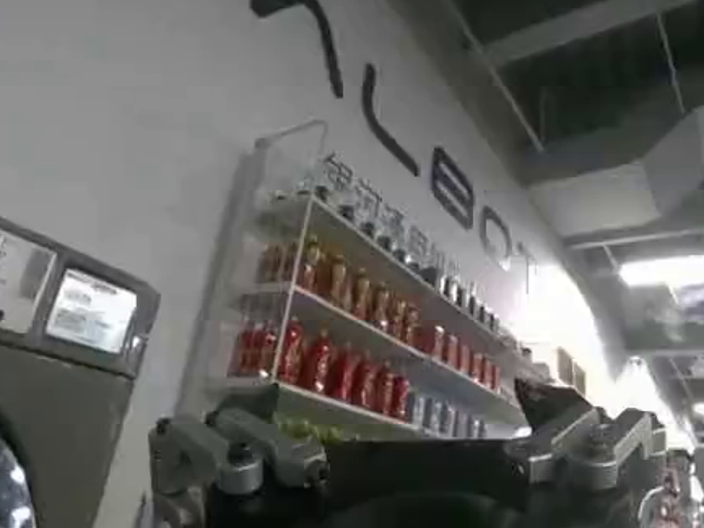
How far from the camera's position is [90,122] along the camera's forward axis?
63.69 inches

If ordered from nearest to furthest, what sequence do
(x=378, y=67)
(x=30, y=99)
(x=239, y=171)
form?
(x=30, y=99) < (x=239, y=171) < (x=378, y=67)

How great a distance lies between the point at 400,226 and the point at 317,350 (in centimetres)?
117.8

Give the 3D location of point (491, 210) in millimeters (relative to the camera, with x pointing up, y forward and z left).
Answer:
(404, 4016, -1055)

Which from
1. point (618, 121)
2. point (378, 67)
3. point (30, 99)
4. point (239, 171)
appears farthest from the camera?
point (618, 121)

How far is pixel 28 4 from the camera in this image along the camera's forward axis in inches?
59.89

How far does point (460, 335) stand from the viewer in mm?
2780

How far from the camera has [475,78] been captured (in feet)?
13.13

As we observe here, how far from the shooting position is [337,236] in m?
1.99

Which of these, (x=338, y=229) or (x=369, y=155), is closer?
(x=338, y=229)

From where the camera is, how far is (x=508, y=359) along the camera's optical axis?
313.8 cm

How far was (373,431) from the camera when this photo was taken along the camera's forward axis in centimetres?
214.5

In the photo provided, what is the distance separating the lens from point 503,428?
3.50m

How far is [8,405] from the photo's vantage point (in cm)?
62.1

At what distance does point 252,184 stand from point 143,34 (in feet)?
1.97

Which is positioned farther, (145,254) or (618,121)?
(618,121)

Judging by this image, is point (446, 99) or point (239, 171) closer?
point (239, 171)

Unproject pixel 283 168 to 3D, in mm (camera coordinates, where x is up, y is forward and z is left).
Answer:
(367, 2081, 260)

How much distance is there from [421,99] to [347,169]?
1051 mm

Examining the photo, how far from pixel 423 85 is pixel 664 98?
7.022ft

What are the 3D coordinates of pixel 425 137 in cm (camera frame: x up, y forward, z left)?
(78.4, 332.2, -45.5)

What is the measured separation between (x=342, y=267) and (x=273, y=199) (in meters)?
0.35

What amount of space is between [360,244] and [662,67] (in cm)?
356.0
